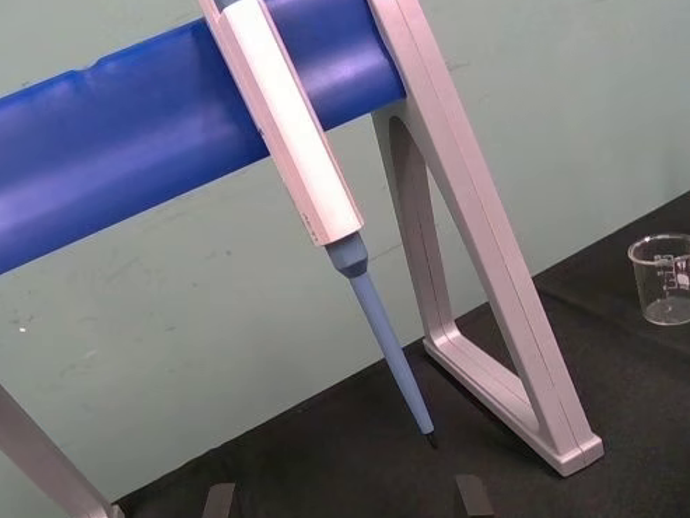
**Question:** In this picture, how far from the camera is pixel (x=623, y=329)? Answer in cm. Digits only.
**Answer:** 34.8

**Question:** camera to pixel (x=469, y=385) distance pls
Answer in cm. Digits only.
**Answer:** 34.6

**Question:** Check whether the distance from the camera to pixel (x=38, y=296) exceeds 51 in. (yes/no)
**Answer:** No.

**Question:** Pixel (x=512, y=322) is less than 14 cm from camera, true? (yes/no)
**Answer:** No.

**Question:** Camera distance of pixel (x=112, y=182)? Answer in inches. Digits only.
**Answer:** 9.8

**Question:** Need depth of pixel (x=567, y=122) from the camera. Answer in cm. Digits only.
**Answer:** 75.8

